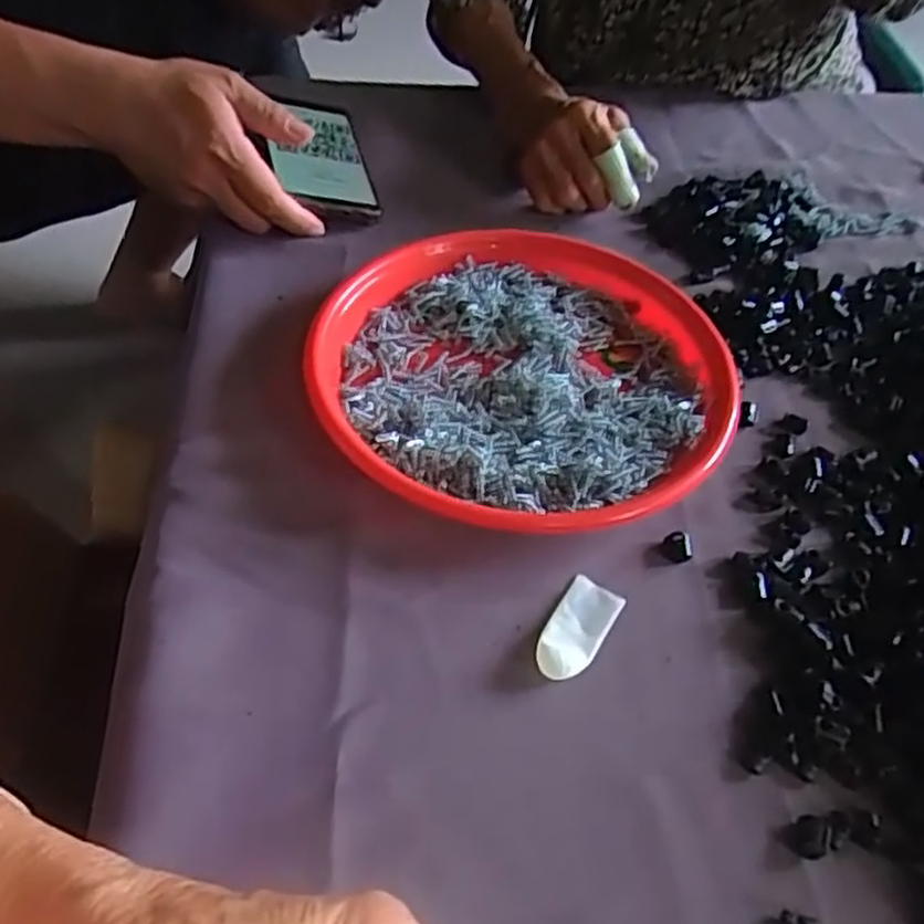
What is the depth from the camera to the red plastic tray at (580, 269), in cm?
47.1
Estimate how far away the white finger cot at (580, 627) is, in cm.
37.5
